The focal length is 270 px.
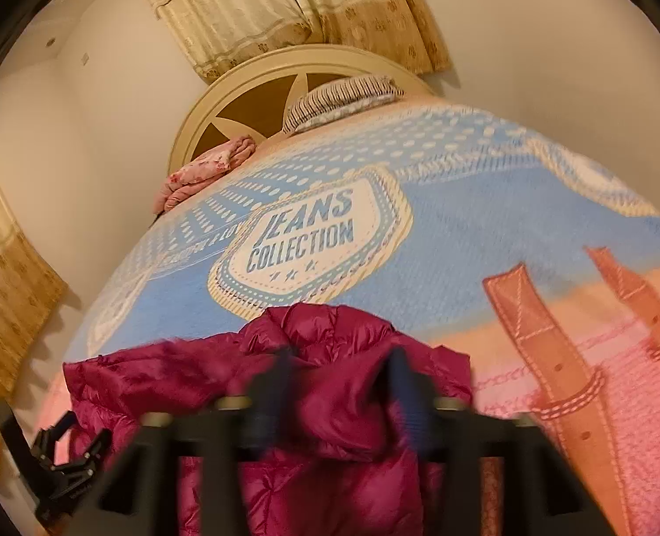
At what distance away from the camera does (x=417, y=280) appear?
0.231 meters

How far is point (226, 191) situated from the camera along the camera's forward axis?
0.804 m

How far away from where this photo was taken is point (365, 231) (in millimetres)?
321

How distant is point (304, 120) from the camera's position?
1.124 m

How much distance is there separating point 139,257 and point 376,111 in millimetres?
1022

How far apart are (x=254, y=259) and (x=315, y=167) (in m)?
0.316

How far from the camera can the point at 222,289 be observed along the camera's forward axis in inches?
13.87

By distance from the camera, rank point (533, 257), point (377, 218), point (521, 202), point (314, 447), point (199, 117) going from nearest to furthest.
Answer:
1. point (314, 447)
2. point (533, 257)
3. point (521, 202)
4. point (377, 218)
5. point (199, 117)

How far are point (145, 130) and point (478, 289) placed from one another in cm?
204.0

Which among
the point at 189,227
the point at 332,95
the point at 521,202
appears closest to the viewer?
the point at 521,202

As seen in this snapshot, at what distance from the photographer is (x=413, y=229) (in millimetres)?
288

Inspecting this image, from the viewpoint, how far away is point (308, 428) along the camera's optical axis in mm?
95

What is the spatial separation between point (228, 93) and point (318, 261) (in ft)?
4.778

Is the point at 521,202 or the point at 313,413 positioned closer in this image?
the point at 313,413

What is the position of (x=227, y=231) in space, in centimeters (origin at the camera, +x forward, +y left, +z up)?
(51.6, 20.7, 7.3)

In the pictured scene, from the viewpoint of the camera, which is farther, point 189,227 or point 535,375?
point 189,227

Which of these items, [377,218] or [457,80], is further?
[457,80]

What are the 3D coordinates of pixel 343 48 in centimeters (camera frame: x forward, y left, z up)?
(106.5, -5.5, 114.0)

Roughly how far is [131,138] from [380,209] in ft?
6.526

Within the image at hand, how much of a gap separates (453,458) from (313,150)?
0.807 m

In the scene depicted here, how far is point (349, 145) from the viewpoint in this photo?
0.646 m

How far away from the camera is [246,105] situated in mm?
1283

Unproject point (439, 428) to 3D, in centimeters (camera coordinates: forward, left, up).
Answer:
(6.1, -3.0, -4.4)
